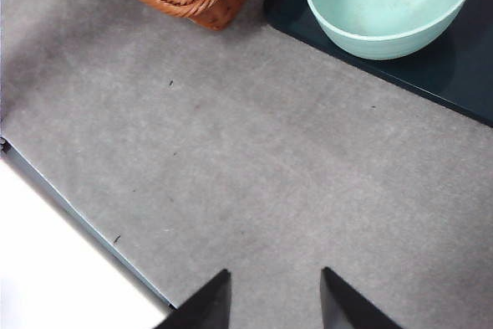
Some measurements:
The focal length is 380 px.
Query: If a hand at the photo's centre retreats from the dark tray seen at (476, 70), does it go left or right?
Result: Left
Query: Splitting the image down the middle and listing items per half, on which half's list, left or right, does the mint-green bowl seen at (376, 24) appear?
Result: Right
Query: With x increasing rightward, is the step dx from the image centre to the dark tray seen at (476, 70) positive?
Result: Yes
